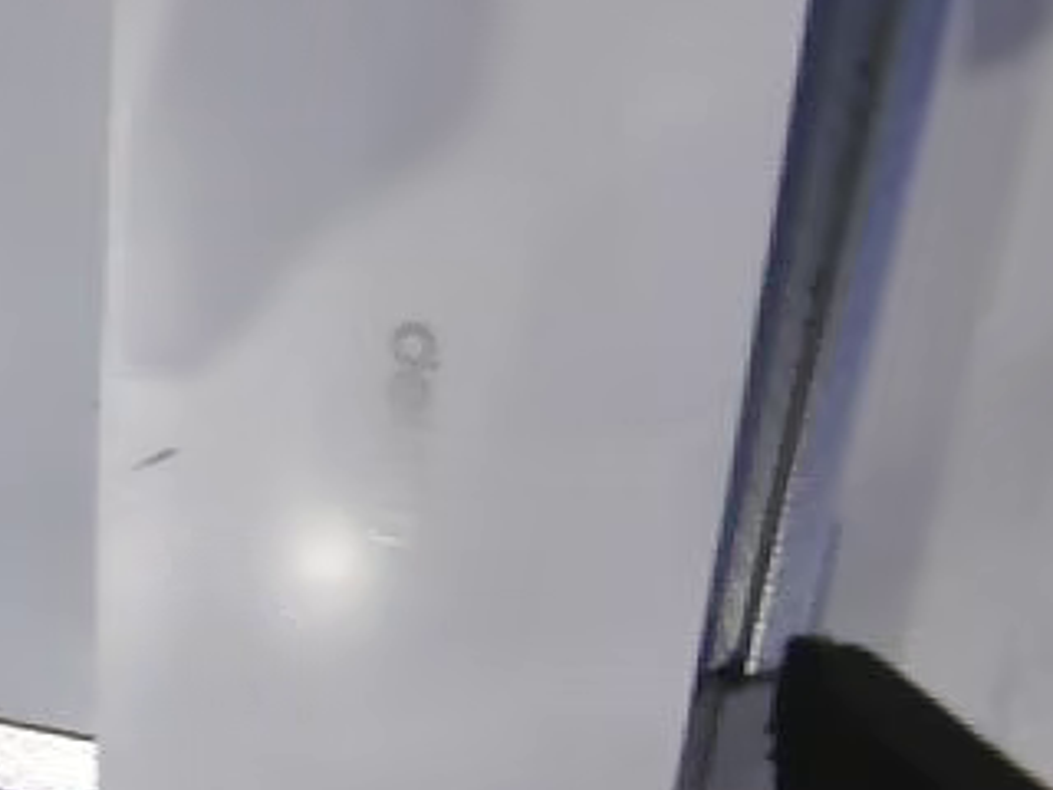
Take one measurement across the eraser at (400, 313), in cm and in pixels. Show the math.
True size ≈ 6.2 cm
Edges: (105, 291), (752, 341)
Apparent size = √((752 − 105)² + (341 − 291)²) = 649 px
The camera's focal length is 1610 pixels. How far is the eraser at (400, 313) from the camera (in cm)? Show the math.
Depth = focal length × true size / apparent size = 1610 × 6.2 / 649 = 15.4 cm
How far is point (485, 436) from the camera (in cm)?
15.5
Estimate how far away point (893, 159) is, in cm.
17.7
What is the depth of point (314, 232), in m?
0.151
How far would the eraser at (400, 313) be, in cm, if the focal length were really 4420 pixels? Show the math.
Depth = focal length × true size / apparent size = 4420 × 6.2 / 649 = 42.2 cm
